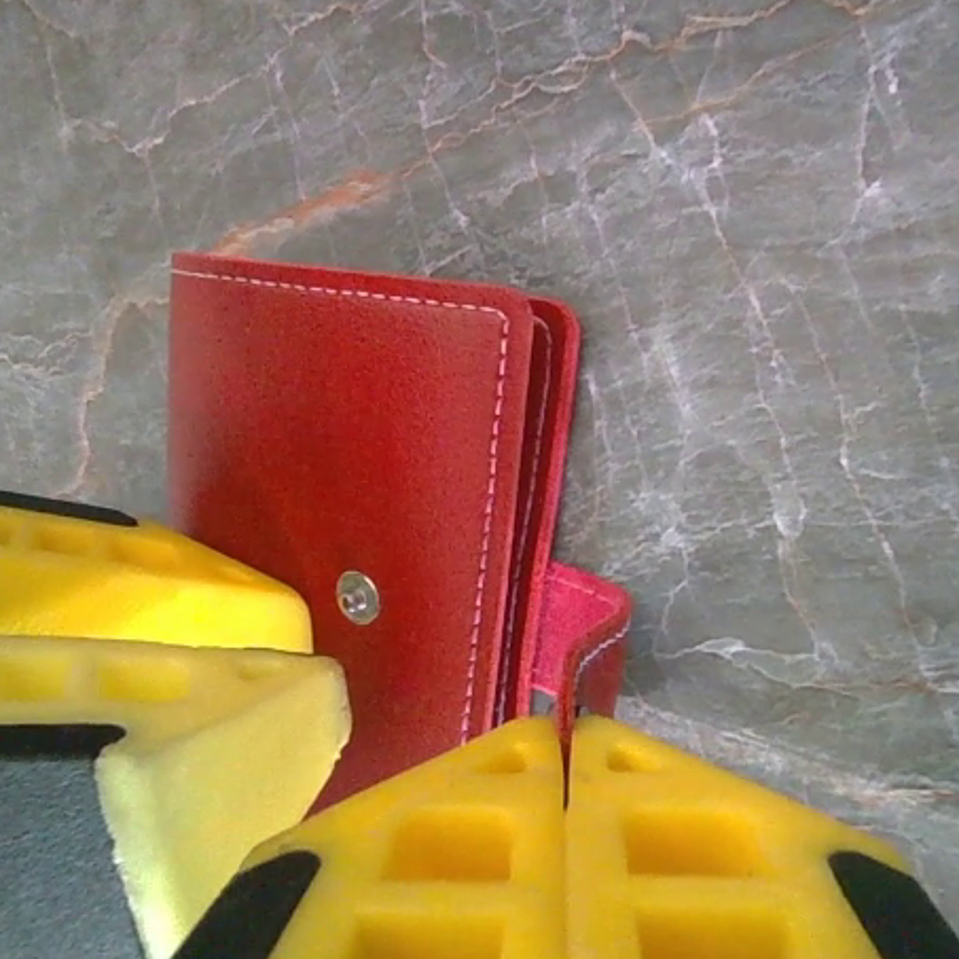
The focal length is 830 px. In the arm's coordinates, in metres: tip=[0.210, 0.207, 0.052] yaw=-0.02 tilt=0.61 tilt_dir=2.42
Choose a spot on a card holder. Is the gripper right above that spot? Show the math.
Card holder: at (367, 424)
Where the gripper would land: (691, 664)
Offset right in the picture ≈ -0.049 m
Offset up in the picture ≈ 0.037 m
Picture right, in the arm's axes = (cos(yaw), sin(yaw)) = (cos(-0.02), sin(-0.02)) = (1.000, -0.020)
Picture up, in the arm's axes = (-sin(yaw), cos(yaw)) = (0.020, 1.000)
Move = offset right × picture right + offset up × picture up = -0.049 × (1.000, -0.020) + 0.037 × (0.020, 1.000) = (-0.048, 0.038) m
Target = tip + move = (0.210, 0.207) + (-0.048, 0.038) = (0.162, 0.245) m
Distance to move = √((-0.048)² + 0.038²) = 0.061 m
Lined up (within 0.02 m)? 0.061 ≥ 0.02, so no
